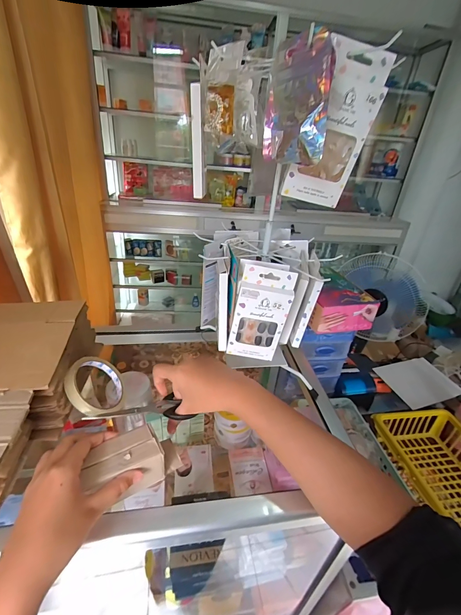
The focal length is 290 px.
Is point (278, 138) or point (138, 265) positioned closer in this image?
point (278, 138)

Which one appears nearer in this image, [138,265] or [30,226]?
[30,226]

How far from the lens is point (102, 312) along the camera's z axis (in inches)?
63.76

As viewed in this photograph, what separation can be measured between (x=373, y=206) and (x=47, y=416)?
7.779ft

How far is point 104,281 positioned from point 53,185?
62.8cm

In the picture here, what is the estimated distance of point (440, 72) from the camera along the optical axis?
1728mm

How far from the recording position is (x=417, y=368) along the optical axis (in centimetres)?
84.4

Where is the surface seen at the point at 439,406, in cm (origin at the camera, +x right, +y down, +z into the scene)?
(56.7, 26.9, 79.6)

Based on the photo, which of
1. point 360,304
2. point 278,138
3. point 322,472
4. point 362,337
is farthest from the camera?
point 362,337

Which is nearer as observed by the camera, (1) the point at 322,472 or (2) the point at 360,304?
(1) the point at 322,472

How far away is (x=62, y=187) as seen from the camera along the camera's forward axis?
3.896 ft

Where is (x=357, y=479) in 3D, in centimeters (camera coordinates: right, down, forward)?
(13.7, 18.4, 31.5)

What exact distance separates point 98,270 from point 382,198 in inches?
78.51

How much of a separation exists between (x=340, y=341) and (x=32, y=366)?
0.598m

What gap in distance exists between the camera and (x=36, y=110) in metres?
0.922

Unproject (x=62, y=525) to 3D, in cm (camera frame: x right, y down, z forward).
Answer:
(-14.9, 19.3, 26.0)

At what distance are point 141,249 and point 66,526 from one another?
1715mm

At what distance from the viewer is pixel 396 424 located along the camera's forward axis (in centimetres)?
70.5

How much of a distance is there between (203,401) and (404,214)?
2.487 metres

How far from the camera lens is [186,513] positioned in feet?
1.112

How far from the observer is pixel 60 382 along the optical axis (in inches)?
15.41

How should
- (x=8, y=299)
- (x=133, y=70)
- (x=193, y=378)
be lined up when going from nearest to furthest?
(x=193, y=378) → (x=8, y=299) → (x=133, y=70)

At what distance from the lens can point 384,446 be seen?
65.3cm
